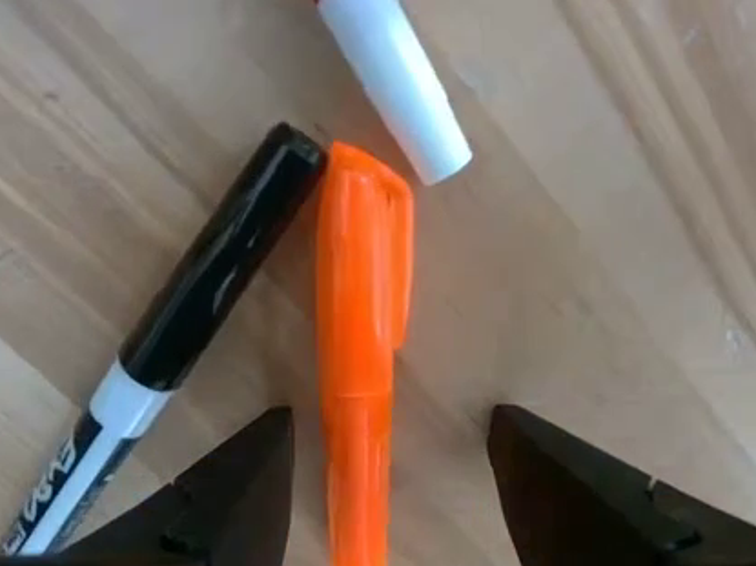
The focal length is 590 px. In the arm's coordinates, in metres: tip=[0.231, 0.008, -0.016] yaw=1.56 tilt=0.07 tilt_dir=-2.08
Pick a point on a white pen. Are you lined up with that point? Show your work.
White pen: at (387, 82)
Going straight down, the gripper lands at: (400, 428)
Error right in the picture ~ -0.004 m
Error up in the picture ~ 0.060 m
Picture right, in the arm's axes = (cos(yaw), sin(yaw)) = (cos(1.56), sin(1.56)) = (0.011, 1.000)
Picture up, in the arm's axes = (-sin(yaw), cos(yaw)) = (-1.000, 0.011)
Move = error right * picture right + error up * picture up = -0.004 * (0.011, 1.000) + 0.060 * (-1.000, 0.011) = (-0.060, -0.003) m
Goal = tip + move = (0.231, 0.008) + (-0.060, -0.003) = (0.171, 0.005) m
Distance to move = sqrt((-0.060)**2 + (-0.003)**2) = 0.060 m
Lined up (within 0.02 m)? 0.060 >= 0.02, so no
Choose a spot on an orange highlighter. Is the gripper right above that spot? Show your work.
Orange highlighter: at (361, 364)
Going straight down, the gripper lands at: (400, 428)
Error right in the picture ~ -0.007 m
Error up in the picture ~ 0.016 m
Picture right, in the arm's axes = (cos(yaw), sin(yaw)) = (cos(1.56), sin(1.56)) = (0.011, 1.000)
Picture up, in the arm's axes = (-sin(yaw), cos(yaw)) = (-1.000, 0.011)
Move = error right * picture right + error up * picture up = -0.007 * (0.011, 1.000) + 0.016 * (-1.000, 0.011) = (-0.016, -0.007) m
Goal = tip + move = (0.231, 0.008) + (-0.016, -0.007) = (0.215, 0.001) m
Distance to move = sqrt((-0.016)**2 + (-0.007)**2) = 0.017 m
Lined up (within 0.02 m)? 0.017 < 0.02, so yes
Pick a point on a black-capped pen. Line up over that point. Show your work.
Black-capped pen: at (188, 328)
Going straight down, the gripper lands at: (400, 428)
Error right in the picture ~ -0.035 m
Error up in the picture ~ 0.023 m
Picture right, in the arm's axes = (cos(yaw), sin(yaw)) = (cos(1.56), sin(1.56)) = (0.011, 1.000)
Picture up, in the arm's axes = (-sin(yaw), cos(yaw)) = (-1.000, 0.011)
Move = error right * picture right + error up * picture up = -0.035 * (0.011, 1.000) + 0.023 * (-1.000, 0.011) = (-0.023, -0.035) m
Goal = tip + move = (0.231, 0.008) + (-0.023, -0.035) = (0.208, -0.027) m
Distance to move = sqrt((-0.023)**2 + (-0.035)**2) = 0.042 m
Already lined up (within 0.02 m)? 0.042 >= 0.02, so no
